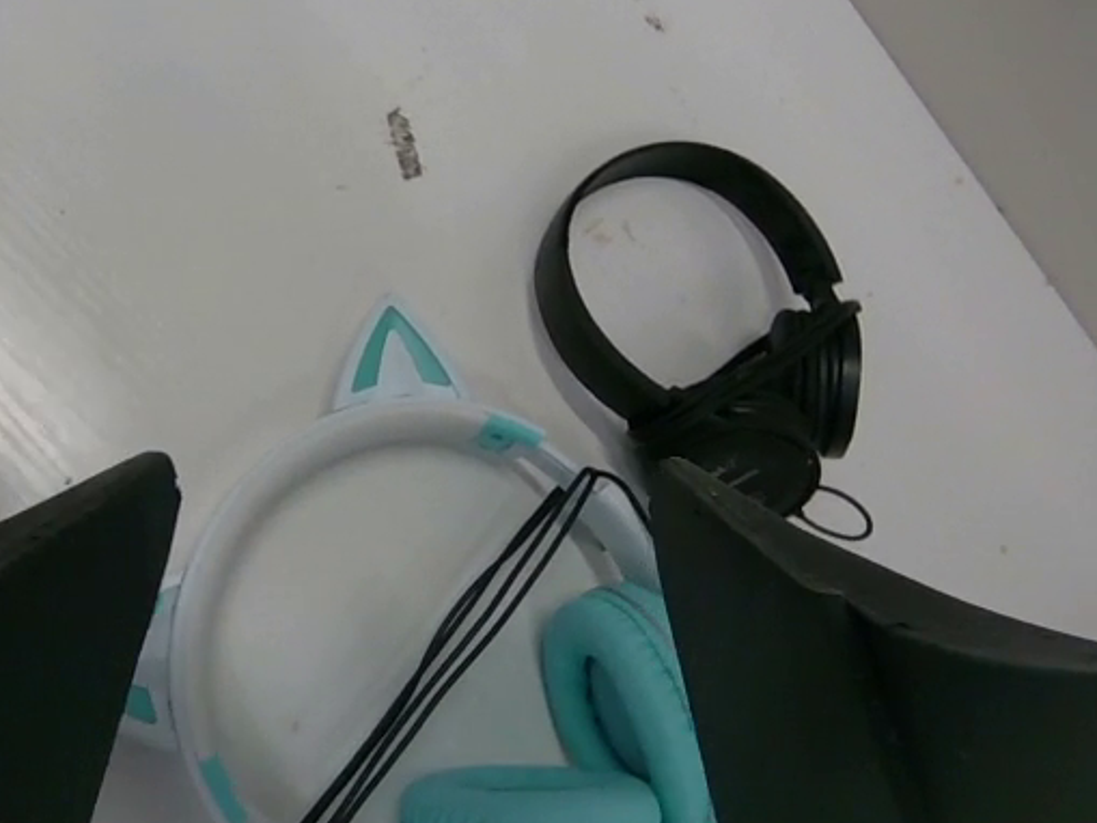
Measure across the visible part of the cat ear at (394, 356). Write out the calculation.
Actual span ≈ 3.7 cm
Endpoints: (389, 298), (399, 396)
Span in pixels = √((399 − 389)² + (396 − 298)²) = 99 px
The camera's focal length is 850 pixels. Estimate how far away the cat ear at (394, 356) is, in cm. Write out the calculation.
Depth = focal length × actual span ÷ span in pixels = 850 × 3.7 ÷ 99 = 31.8 cm
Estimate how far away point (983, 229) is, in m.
0.51
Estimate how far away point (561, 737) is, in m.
0.32
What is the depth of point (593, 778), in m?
0.27
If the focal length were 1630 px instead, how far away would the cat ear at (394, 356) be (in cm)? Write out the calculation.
Depth = focal length × actual span ÷ span in pixels = 1630 × 3.7 ÷ 99 = 60.9 cm
